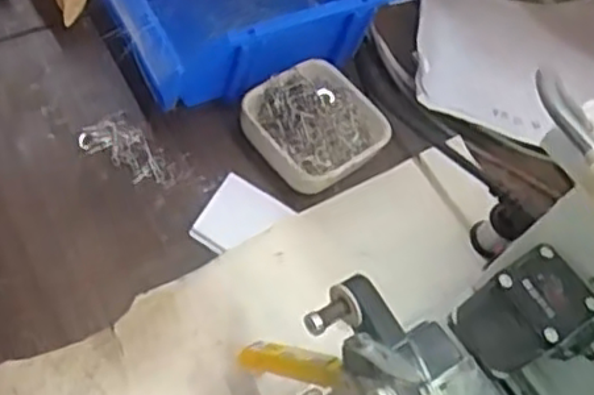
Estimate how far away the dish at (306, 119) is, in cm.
53.1
